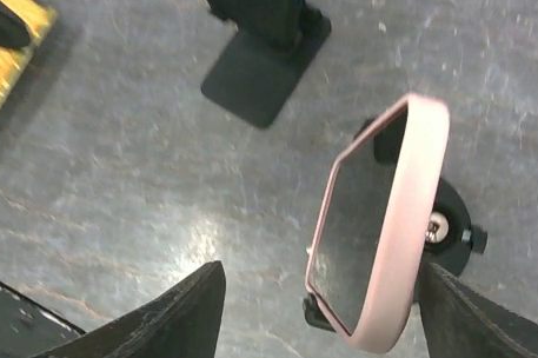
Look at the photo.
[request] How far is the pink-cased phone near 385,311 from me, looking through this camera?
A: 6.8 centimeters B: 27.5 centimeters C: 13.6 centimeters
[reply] C
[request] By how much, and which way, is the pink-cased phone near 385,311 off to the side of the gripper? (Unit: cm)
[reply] 1.9 centimeters right
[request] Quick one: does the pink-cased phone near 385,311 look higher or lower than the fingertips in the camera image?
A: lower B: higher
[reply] A
